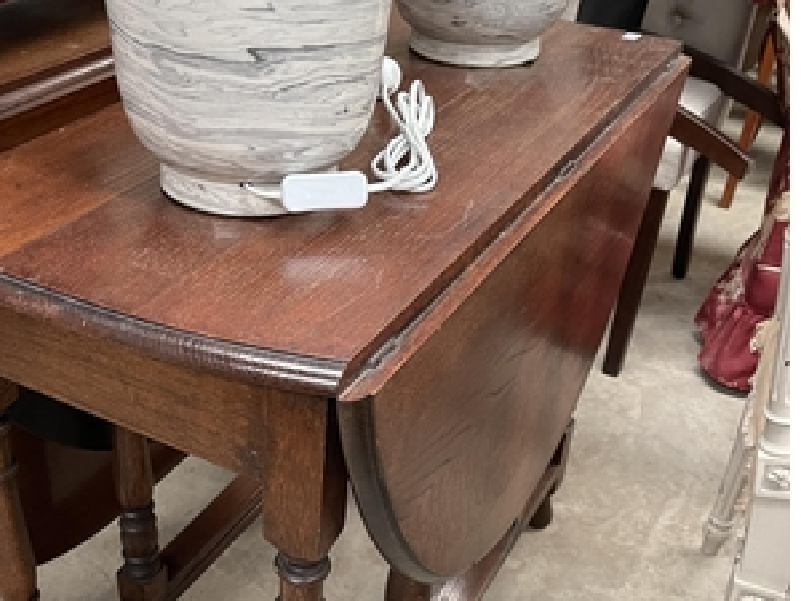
[request] Guess how far the table top located at (279, 265) is from the lens. No need to be exact.
[reply] 5 ft
